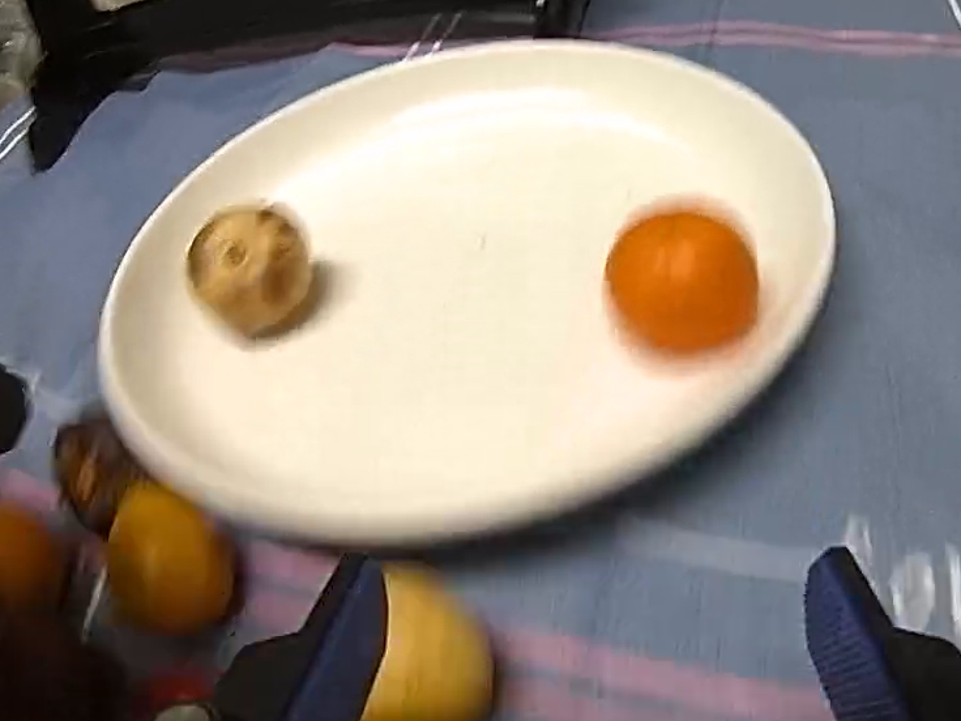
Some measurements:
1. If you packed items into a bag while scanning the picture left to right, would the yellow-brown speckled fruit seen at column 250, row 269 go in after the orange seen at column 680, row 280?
no
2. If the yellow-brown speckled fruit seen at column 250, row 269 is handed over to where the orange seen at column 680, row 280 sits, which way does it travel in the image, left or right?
right
